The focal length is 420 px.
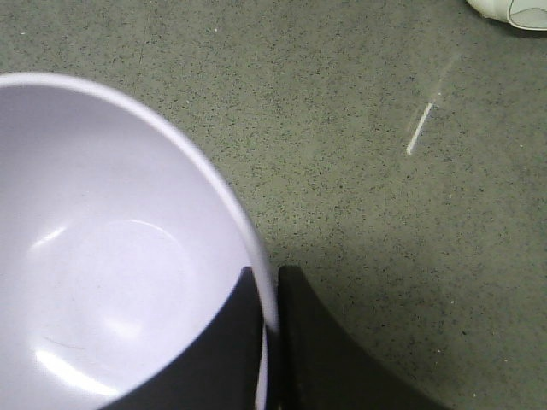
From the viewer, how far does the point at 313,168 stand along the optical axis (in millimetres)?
460

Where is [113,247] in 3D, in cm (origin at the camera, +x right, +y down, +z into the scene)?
(-6.1, 2.1, 16.3)

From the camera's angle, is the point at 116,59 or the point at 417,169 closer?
the point at 417,169

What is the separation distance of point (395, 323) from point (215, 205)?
304 millimetres

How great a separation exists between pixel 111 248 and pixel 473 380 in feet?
1.127

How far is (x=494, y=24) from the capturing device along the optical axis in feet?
1.832

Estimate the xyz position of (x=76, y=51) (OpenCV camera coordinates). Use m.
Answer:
(-0.246, -0.175, 0.535)

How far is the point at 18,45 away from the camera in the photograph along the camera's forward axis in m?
0.540

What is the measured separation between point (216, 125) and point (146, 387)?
43.2cm

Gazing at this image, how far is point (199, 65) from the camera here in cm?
52.4

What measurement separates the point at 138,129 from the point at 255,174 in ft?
1.041

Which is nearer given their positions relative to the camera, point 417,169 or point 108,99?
point 108,99

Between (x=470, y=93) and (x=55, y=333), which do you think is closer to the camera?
(x=55, y=333)

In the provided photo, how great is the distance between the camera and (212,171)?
113mm

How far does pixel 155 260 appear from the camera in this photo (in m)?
0.161

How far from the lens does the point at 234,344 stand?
77 mm

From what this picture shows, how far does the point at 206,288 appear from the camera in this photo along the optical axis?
15.4 centimetres

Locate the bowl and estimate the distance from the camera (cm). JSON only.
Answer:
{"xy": [111, 256], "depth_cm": 16.3}
